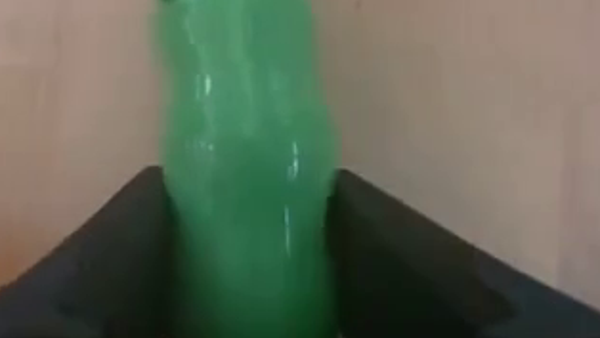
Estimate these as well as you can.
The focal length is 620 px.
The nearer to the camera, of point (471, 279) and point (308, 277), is point (471, 279).
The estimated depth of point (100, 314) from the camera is 0.061 meters.
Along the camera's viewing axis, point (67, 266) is 0.069 meters out.
